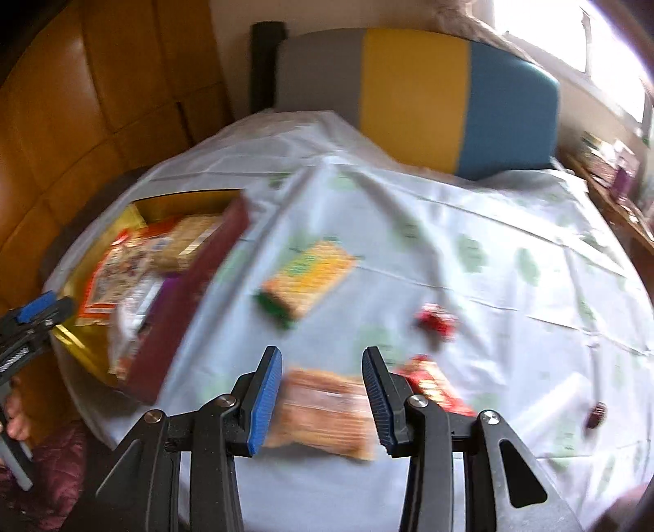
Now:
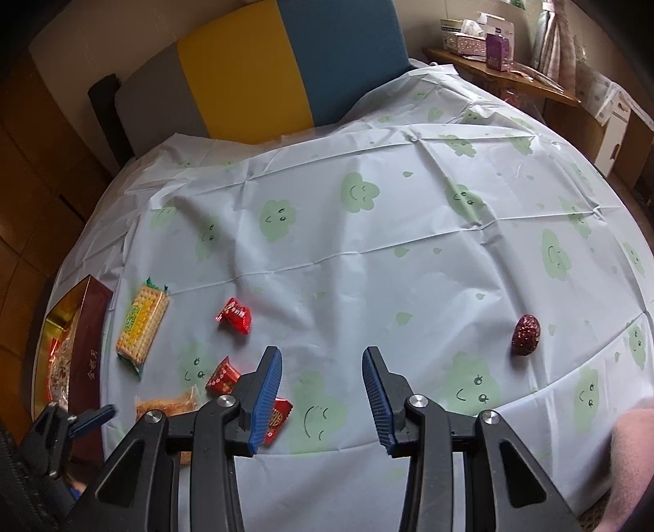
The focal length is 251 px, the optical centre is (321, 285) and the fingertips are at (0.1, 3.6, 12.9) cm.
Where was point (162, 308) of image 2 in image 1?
[346, 275]
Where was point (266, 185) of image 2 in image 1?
[461, 218]
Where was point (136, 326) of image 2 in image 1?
[312, 278]
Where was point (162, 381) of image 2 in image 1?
[328, 351]
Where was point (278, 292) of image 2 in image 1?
[472, 317]
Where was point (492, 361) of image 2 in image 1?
[577, 425]
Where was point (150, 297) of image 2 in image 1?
[339, 257]
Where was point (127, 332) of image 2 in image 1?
[292, 277]
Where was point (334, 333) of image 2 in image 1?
[511, 369]
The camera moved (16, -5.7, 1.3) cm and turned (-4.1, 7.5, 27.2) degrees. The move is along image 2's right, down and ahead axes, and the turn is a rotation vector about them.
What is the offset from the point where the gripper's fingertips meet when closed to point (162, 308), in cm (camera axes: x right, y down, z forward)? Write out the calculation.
Same point in image 1: (346, 275)
Lens distortion: too large to triangulate
Depth ~ 24.1 cm
Right of the camera ~ -17.8 cm
Down from the camera ~ 2.6 cm
Offset = (right, down, depth) - fingertips = (-17.8, 2.6, 24.1) - (0.1, 3.6, 12.9) = (-17.9, -1.0, 11.2) cm
Would closing now pinch that exact spot? no
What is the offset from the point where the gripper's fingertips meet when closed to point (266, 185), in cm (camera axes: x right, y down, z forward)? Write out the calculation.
Same point in image 1: (461, 218)
Lens distortion: too large to triangulate
Depth ~ 30.9 cm
Right of the camera ~ -7.2 cm
Down from the camera ~ -13.3 cm
Offset = (right, down, depth) - fingertips = (-7.2, -13.3, 30.9) - (0.1, 3.6, 12.9) = (-7.3, -16.9, 18.0) cm
Would closing now pinch that exact spot? no
